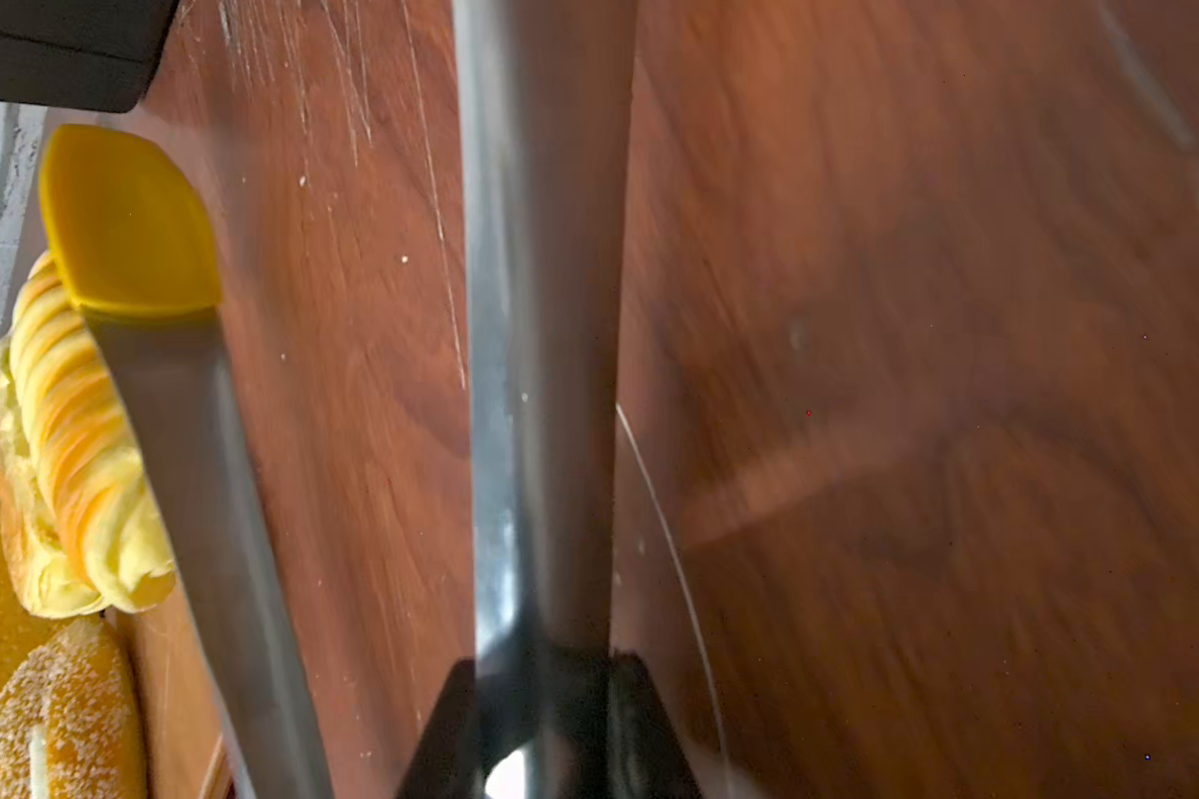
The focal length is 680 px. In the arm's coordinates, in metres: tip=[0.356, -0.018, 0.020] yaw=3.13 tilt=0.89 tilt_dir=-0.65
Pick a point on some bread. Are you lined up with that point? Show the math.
Bread: at (57, 797)
Spot straight below the gripper: (600, 680)
Error right in the image ≈ -0.241 m
Error up in the image ≈ -0.113 m
Image right, in the arm's axes = (cos(yaw), sin(yaw)) = (cos(3.13), sin(3.13)) = (-1.000, 0.012)
Image up, in the arm's axes = (-sin(yaw), cos(yaw)) = (-0.012, -1.000)
Move = error right * image right + error up * image up = -0.241 * (-1.000, 0.012) + (-0.113) * (-0.012, -1.000) = (0.242, 0.110) m
New position = tip + move = (0.356, -0.018) + (0.242, 0.110) = (0.598, 0.092) m
Length of the move = sqrt(0.242^2 + 0.110^2) = 0.266 m
Lined up (within 0.02 m)? 0.266 >= 0.02, so no
